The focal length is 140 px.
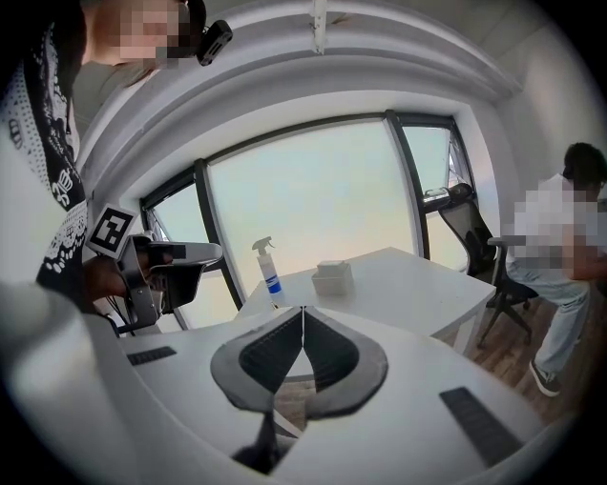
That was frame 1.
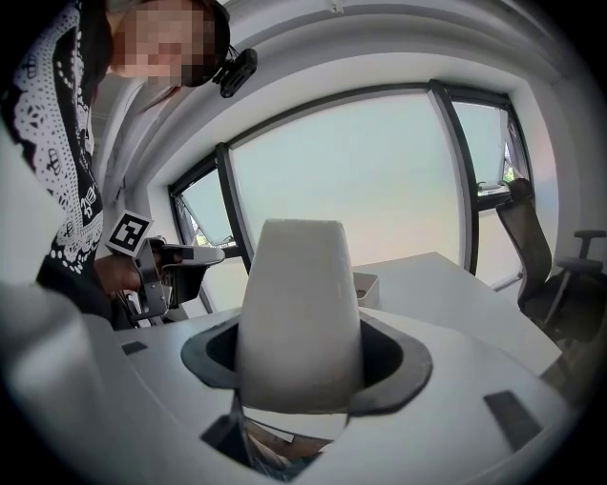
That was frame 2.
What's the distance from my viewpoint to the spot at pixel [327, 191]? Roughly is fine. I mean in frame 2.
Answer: 90 centimetres
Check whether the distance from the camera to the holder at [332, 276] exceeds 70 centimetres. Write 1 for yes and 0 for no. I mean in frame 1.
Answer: 0
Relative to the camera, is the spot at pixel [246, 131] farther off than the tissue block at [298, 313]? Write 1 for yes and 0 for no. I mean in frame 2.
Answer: 1
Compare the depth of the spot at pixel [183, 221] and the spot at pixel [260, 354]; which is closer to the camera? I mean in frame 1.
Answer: the spot at pixel [260, 354]
